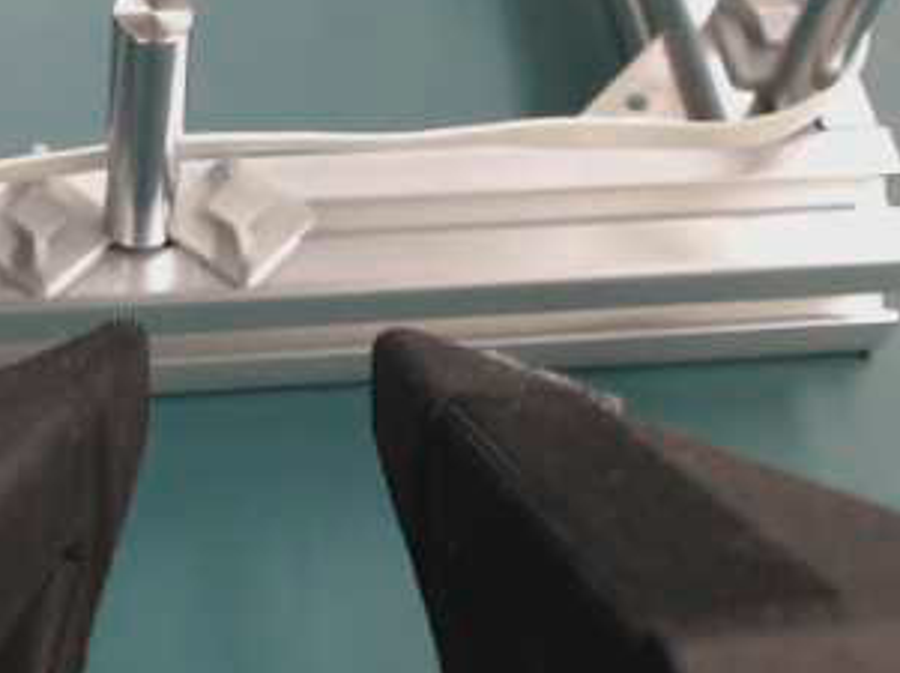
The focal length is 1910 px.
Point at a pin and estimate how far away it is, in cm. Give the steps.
Pixel: (145, 118)
Endpoints: (110, 115), (184, 122)
Size in the image = sqrt((184 - 110)^2 + (122 - 115)^2) = 74 px
Real size ≈ 1.2 cm
Distance = focal length * real size / size in the image = 1910 * 1.2 / 74 = 31.0 cm
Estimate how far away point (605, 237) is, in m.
0.336
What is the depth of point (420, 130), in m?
0.377
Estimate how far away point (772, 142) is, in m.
0.347
